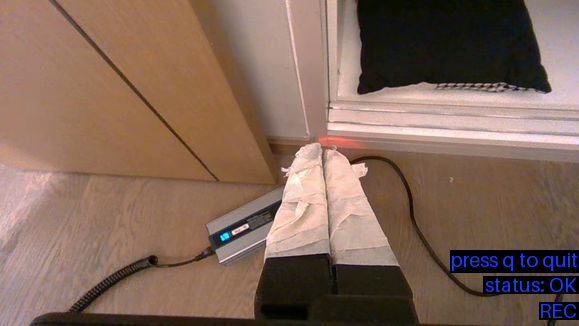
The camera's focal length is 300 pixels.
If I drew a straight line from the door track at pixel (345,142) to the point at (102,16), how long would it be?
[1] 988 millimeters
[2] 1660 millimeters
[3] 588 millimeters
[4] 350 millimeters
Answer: [3]
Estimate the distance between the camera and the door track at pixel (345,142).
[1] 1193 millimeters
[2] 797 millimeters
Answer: [2]
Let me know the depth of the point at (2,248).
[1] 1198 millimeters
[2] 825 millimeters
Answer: [2]
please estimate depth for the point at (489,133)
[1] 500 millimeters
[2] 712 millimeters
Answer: [2]
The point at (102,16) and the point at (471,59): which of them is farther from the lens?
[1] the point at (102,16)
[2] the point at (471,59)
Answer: [2]
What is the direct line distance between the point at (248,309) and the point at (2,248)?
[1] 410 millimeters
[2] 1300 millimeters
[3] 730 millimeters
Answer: [3]
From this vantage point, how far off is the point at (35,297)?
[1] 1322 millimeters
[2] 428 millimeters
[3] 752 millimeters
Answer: [3]
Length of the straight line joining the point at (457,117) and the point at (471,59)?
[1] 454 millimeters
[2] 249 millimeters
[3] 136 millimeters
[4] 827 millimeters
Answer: [3]
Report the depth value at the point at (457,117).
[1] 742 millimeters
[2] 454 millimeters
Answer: [1]
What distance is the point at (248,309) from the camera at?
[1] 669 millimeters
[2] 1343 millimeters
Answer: [1]
